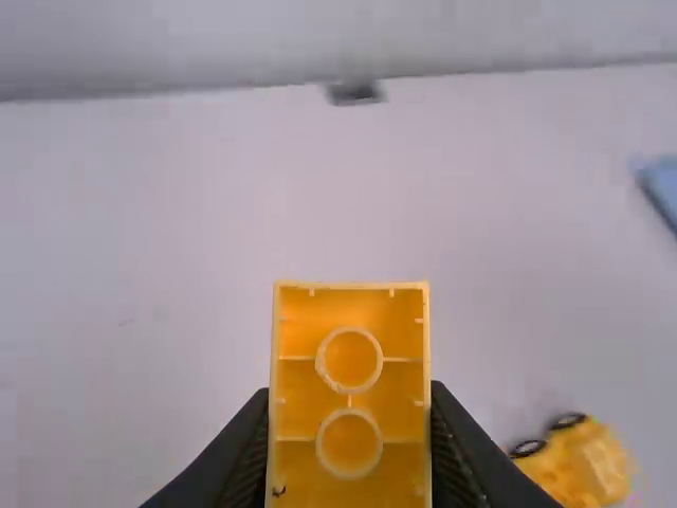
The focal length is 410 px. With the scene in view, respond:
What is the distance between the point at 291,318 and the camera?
85mm

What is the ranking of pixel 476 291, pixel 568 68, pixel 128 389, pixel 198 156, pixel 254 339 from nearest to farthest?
pixel 128 389 < pixel 254 339 < pixel 198 156 < pixel 476 291 < pixel 568 68

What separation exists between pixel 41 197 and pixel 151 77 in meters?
0.14

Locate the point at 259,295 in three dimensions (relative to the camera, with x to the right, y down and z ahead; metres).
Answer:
(-0.064, 0.027, 0.300)

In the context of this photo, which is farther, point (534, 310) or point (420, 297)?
point (534, 310)

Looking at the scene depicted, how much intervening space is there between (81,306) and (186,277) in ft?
0.21

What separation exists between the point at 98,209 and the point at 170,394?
0.456ft

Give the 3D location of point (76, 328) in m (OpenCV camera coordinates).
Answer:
(-0.167, 0.044, 0.253)

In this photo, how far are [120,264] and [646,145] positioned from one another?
2.198 ft

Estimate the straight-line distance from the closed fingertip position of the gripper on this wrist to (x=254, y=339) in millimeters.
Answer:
204

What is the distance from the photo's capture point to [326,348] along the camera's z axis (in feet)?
0.27

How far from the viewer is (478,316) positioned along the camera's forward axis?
0.36m

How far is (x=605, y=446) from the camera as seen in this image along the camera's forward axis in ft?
0.99

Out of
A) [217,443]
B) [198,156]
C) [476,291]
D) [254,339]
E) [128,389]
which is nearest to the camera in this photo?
[217,443]

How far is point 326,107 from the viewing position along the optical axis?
401 millimetres

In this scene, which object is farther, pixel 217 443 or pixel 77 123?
pixel 77 123

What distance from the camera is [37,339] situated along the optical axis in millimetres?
244

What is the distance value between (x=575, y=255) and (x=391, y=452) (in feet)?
1.39

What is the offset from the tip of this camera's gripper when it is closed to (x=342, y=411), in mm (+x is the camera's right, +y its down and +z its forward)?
(-2, -5, -16)

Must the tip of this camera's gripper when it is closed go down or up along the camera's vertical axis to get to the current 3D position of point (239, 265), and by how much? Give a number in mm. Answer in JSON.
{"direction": "up", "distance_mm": 29}

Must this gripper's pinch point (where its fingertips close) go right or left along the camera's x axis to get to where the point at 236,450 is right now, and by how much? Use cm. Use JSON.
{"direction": "left", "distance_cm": 1.8}

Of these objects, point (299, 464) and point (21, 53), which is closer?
point (299, 464)

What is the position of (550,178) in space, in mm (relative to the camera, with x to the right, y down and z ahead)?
(233, -92, 472)

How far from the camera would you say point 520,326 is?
1.215 ft

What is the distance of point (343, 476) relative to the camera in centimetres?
7.6

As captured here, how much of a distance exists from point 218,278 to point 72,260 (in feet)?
0.30

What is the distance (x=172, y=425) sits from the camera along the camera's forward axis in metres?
0.25
